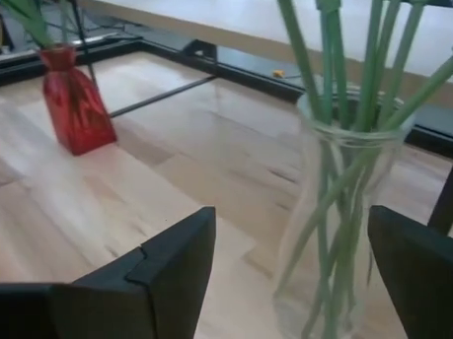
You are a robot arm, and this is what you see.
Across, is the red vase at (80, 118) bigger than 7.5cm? no
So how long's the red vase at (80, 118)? 10.9cm
